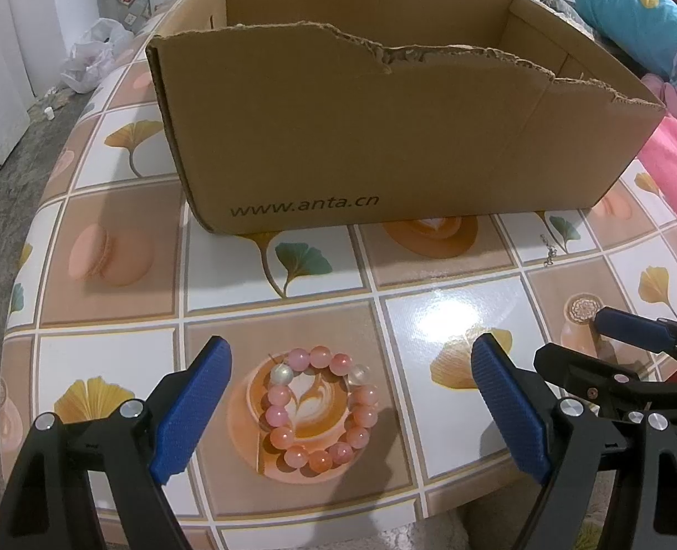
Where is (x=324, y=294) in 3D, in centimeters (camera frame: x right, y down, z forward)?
(-0.7, 1.0, 16.7)

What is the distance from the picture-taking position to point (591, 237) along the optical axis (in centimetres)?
21.0

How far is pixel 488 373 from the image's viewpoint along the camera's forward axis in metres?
0.100

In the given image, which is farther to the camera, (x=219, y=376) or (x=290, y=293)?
(x=290, y=293)

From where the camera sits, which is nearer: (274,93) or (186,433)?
(186,433)

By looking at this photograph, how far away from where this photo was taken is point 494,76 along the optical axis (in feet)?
0.353

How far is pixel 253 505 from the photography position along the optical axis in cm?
11.8

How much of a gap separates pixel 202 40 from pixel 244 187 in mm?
73

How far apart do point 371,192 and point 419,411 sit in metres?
0.108

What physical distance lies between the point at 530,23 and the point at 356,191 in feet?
0.911

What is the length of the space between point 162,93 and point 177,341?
0.108m

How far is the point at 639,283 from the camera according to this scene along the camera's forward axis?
191 millimetres

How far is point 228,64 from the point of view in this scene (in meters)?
0.091

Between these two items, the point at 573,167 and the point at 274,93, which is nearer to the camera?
the point at 274,93

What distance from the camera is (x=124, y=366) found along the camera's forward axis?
0.136 metres

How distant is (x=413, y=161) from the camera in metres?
0.149

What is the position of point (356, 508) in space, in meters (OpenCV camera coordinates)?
(0.007, 0.102, 0.122)

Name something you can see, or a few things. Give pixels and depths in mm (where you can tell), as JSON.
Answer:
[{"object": "cardboard box", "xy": [378, 131], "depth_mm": 129}, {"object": "pink bead bracelet", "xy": [320, 411]}]
